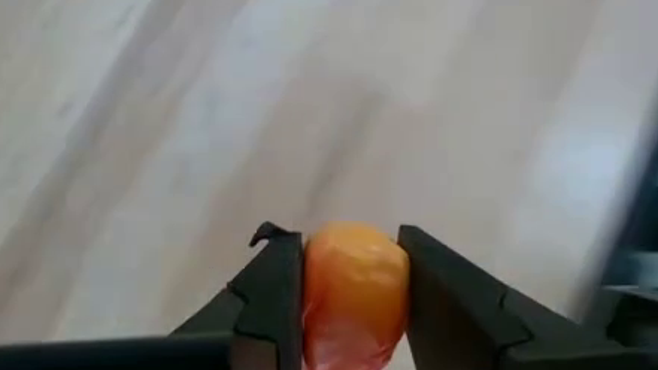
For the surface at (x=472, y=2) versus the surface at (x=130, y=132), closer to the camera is the surface at (x=130, y=132).
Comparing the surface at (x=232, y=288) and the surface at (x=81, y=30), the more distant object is the surface at (x=81, y=30).
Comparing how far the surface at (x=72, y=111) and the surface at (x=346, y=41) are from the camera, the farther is the surface at (x=346, y=41).
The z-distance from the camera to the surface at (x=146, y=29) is one hundred thirty-six millimetres.
